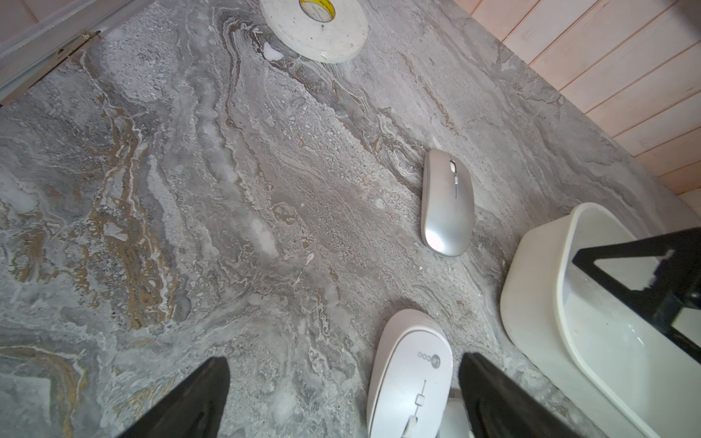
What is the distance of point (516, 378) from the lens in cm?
23.6

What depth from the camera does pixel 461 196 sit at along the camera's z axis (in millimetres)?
246

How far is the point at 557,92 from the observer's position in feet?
1.37

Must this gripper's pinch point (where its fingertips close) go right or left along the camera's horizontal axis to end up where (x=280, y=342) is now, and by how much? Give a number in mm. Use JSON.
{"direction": "left", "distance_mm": 47}

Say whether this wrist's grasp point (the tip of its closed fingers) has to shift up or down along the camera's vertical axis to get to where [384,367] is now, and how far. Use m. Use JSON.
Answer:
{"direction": "down", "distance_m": 0.046}

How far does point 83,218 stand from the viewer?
0.528ft

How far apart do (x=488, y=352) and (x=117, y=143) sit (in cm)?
35.1

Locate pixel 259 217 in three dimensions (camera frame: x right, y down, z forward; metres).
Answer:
(-0.069, -0.005, 0.198)

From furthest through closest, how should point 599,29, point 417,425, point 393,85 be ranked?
point 599,29, point 393,85, point 417,425

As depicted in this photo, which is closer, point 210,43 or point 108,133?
point 108,133

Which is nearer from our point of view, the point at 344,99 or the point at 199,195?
the point at 199,195

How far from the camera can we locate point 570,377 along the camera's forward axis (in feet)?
0.68

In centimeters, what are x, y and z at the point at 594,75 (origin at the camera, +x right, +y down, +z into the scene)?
(41.8, -23.3, 40.9)

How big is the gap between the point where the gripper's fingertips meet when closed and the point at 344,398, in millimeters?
112

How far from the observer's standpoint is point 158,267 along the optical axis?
167 mm

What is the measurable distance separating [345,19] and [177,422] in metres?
0.35

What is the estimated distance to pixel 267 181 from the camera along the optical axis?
20.8 centimetres

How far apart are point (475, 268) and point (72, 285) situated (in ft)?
1.05

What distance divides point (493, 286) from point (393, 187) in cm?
14.3

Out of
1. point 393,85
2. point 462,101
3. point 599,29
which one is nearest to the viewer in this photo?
point 393,85

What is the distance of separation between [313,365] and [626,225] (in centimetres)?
50.1

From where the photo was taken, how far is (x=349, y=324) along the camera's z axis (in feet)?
0.65

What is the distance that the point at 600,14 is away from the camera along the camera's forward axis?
1.174 feet

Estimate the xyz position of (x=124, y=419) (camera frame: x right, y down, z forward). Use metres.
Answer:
(-0.127, 0.106, 0.142)

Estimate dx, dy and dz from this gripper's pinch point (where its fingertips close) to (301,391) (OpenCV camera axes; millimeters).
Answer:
(-31, 61, 79)

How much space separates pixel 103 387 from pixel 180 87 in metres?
0.21

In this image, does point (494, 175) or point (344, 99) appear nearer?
point (344, 99)
